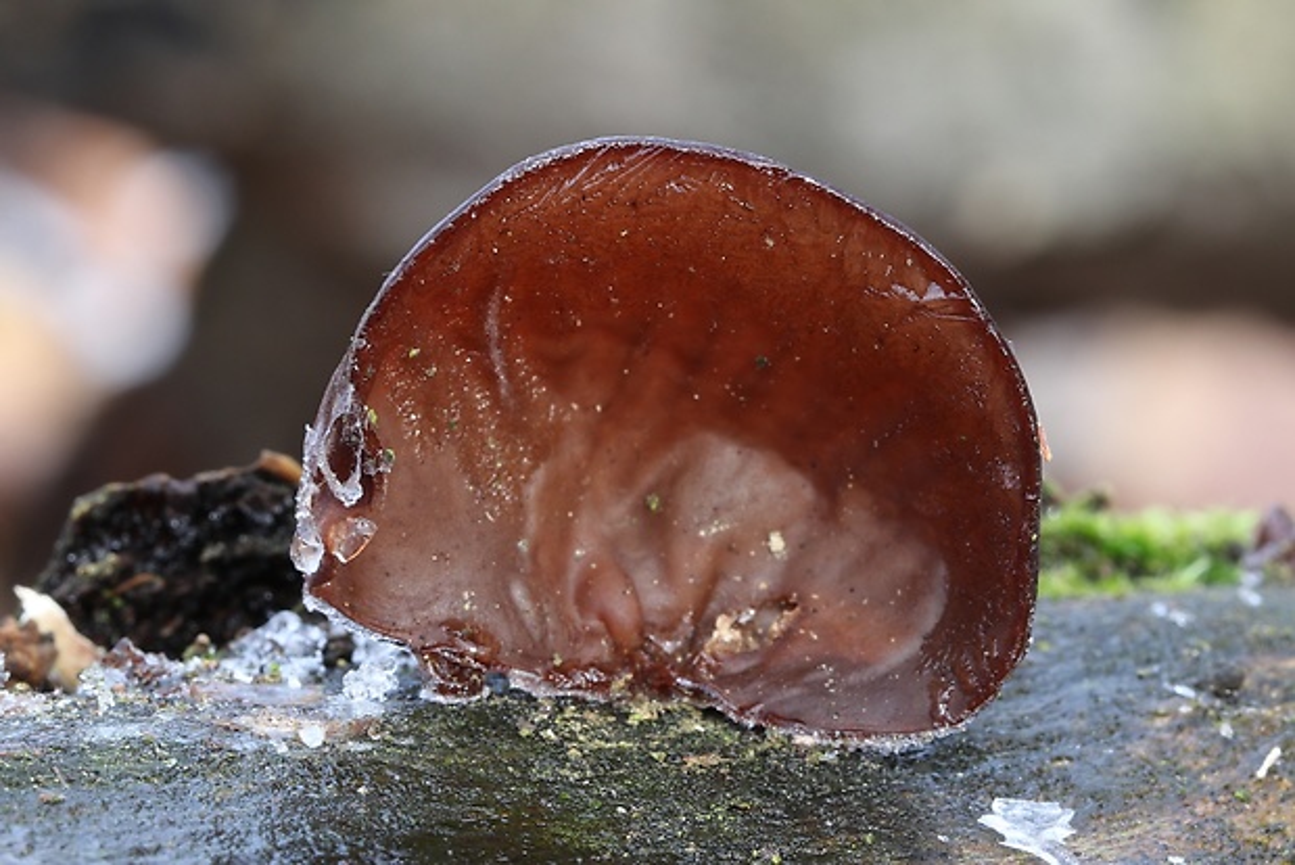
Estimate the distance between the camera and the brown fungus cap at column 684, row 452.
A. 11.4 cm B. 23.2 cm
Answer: A.
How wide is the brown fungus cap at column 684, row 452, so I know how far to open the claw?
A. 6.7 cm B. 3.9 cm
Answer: B.
